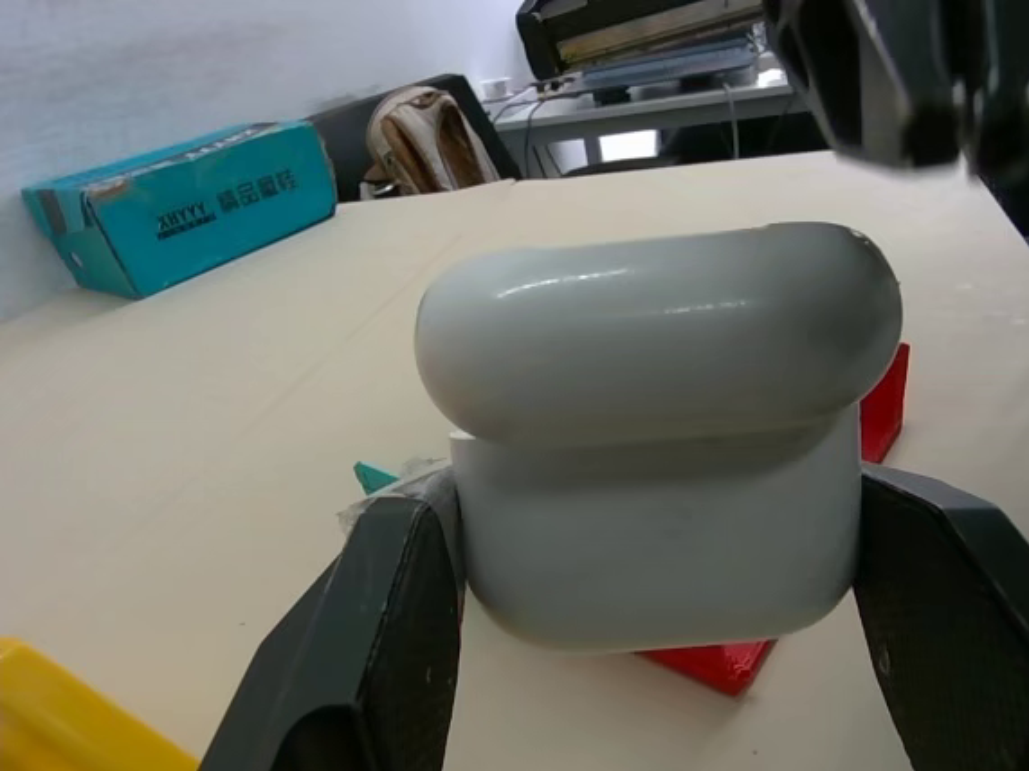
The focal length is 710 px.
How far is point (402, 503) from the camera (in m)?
0.081
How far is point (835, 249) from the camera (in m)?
0.072
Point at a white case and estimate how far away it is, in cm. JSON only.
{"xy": [658, 433], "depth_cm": 7.7}
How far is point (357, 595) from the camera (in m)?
0.066
